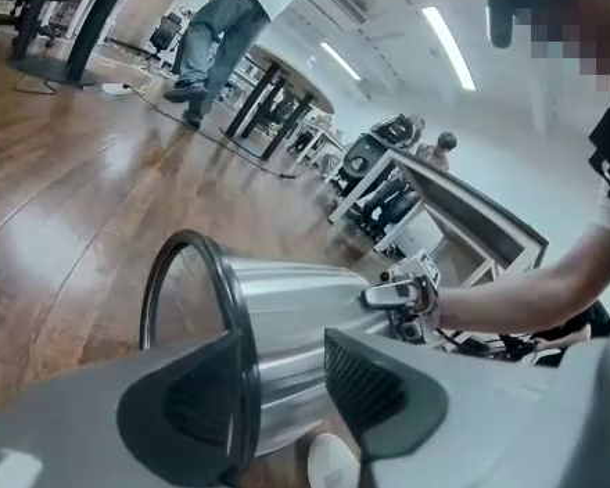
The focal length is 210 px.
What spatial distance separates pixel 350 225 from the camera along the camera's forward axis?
1.844 metres

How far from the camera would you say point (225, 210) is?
0.685 metres

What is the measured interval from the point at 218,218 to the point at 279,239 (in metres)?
0.252

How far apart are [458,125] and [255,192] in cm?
330.7

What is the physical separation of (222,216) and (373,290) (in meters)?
0.538

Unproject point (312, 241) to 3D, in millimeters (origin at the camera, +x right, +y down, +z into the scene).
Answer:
(36, -10, 986)

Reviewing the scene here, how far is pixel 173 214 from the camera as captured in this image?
0.490 m

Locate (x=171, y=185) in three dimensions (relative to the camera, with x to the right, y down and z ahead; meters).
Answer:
(-0.418, -0.183, 0.567)

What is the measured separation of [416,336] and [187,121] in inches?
61.03

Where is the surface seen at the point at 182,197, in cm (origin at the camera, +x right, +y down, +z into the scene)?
(-36.9, -13.9, 56.2)

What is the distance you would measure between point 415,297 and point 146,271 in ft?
1.510

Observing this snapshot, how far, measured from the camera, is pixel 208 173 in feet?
2.619

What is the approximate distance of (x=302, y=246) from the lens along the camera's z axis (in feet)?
2.888

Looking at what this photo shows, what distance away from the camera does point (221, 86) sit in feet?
3.464

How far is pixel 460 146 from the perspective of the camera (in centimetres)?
240.5

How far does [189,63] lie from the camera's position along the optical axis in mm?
797

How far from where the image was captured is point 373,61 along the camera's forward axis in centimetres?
336.0
